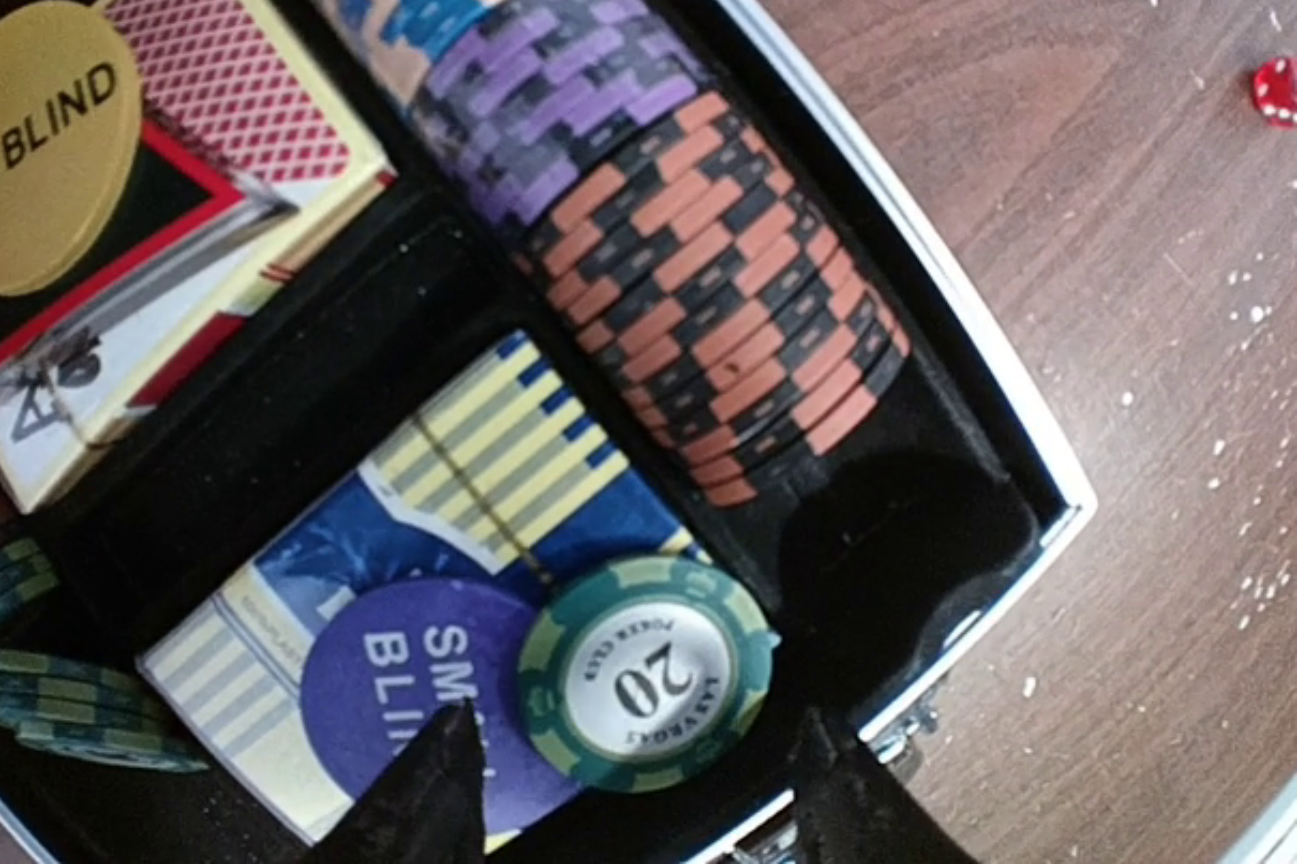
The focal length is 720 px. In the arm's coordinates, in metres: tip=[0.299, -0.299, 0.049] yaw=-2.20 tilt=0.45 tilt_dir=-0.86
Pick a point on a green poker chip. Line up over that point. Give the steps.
Green poker chip: pixel (646, 665)
Going straight down, the gripper lands at: (632, 722)
Gap right in the image ~ 0.002 m
Gap up in the image ~ 0.010 m
Image right, in the arm's axes = (cos(yaw), sin(yaw)) = (cos(-2.20), sin(-2.20)) = (-0.589, -0.808)
Image up, in the arm's axes = (-sin(yaw), cos(yaw)) = (0.808, -0.589)
Move = gap right * image right + gap up * image up = 0.002 * (-0.589, -0.808) + 0.010 * (0.808, -0.589) = (0.007, -0.008) m
Target = tip + move = (0.299, -0.299) + (0.007, -0.008) = (0.306, -0.307) m
Length of the move = sqrt(0.007**2 + (-0.008)**2) = 0.011 m
Lined up to begin with (within 0.02 m)? 0.011 < 0.02, so yes
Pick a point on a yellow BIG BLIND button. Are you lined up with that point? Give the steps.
Yellow BIG BLIND button: pixel (33, 136)
Going straight down, the gripper lands at: (632, 722)
Gap right in the image ~ -0.093 m
Gap up in the image ~ 0.088 m
Image right, in the arm's axes = (cos(yaw), sin(yaw)) = (cos(-2.20), sin(-2.20)) = (-0.589, -0.808)
Image up, in the arm's axes = (-sin(yaw), cos(yaw)) = (0.808, -0.589)
Move = gap right * image right + gap up * image up = -0.093 * (-0.589, -0.808) + 0.088 * (0.808, -0.589) = (0.126, 0.023) m
Target = tip + move = (0.299, -0.299) + (0.126, 0.023) = (0.425, -0.276) m
Length of the move = sqrt(0.126**2 + 0.023**2) = 0.128 m
Lined up (within 0.02 m)? 0.128 >= 0.02, so no
